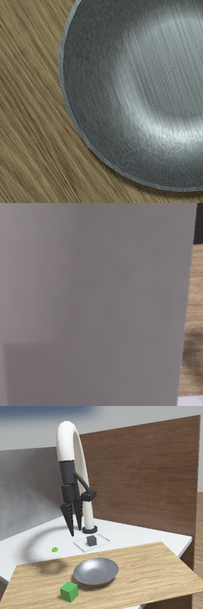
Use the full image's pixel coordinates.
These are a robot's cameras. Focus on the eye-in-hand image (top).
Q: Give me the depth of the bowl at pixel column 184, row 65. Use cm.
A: 29.0 cm from the camera.
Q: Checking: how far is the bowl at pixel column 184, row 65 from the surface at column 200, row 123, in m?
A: That's roughly 0.045 m.
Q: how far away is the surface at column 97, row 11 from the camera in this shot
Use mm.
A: That's 284 mm.
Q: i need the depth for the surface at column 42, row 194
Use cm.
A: 32.6 cm or so.
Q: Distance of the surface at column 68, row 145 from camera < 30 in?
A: Yes
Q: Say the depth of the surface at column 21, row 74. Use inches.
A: 12.6 in or so.
